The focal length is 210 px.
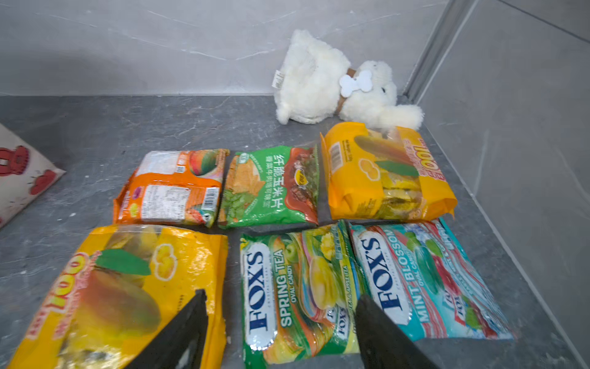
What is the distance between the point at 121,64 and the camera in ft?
1.504

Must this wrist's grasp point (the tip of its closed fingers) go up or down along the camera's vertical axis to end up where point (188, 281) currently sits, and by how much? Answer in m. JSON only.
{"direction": "down", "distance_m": 0.046}

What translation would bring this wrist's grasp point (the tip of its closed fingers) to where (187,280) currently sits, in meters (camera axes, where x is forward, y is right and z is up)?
(0.125, -0.100, -0.045)

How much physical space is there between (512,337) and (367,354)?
256mm

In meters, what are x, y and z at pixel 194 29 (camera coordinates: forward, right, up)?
(0.415, -0.177, 0.292)

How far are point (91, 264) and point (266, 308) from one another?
0.179 metres

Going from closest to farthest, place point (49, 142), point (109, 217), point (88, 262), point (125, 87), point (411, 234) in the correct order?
point (88, 262) → point (411, 234) → point (109, 217) → point (49, 142) → point (125, 87)

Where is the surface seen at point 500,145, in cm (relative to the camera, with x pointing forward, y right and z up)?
(34.5, 36.5, 6.1)

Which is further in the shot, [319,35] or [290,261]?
[319,35]

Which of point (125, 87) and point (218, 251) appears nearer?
point (218, 251)

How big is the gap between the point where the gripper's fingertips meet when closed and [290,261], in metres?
0.147

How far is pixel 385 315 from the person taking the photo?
3.03 inches

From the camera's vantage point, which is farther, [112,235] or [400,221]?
[400,221]

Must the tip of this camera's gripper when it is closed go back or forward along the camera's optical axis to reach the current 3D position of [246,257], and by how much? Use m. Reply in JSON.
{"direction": "forward", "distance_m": 0.152}

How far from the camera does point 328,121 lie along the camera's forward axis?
432mm

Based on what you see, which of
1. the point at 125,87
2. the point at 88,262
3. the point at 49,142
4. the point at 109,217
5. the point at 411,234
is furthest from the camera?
the point at 125,87

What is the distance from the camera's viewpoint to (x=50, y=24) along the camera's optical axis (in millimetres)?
401

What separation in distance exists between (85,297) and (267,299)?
0.168 m

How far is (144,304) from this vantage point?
197 mm

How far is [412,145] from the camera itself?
0.303 metres

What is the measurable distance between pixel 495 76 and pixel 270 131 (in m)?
0.397

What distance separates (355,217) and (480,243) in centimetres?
17.8

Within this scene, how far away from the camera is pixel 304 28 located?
0.420 metres

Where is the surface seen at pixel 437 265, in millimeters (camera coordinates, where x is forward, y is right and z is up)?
(245, 184, -91)

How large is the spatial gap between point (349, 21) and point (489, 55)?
0.251 m

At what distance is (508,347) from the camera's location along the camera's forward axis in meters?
0.223

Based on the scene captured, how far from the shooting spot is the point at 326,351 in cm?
20.2
